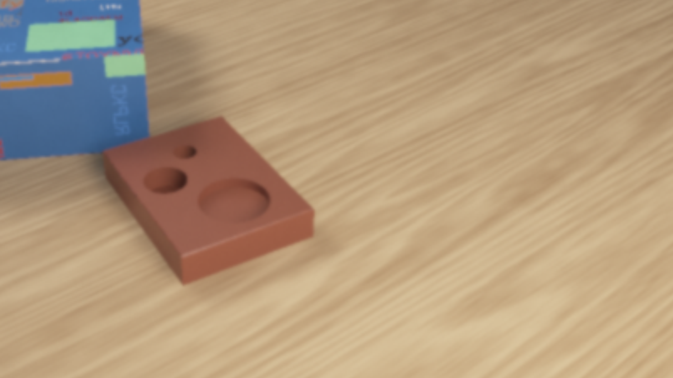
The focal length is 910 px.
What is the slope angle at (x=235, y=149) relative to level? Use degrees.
0 deg

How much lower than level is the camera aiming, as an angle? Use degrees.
37 deg

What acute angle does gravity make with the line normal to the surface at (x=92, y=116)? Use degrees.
90 deg

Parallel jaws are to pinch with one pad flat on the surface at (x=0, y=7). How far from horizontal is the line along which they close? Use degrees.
90 deg

